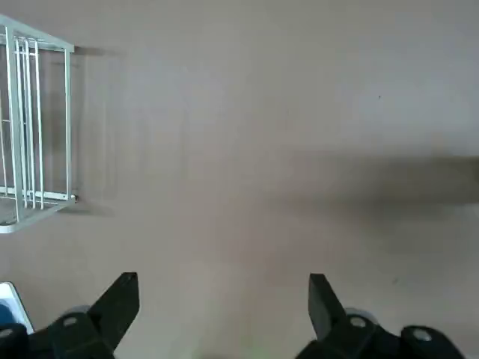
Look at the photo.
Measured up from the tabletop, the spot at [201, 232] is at 0 cm.
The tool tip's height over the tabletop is 45 cm.
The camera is 59 cm above the tabletop.
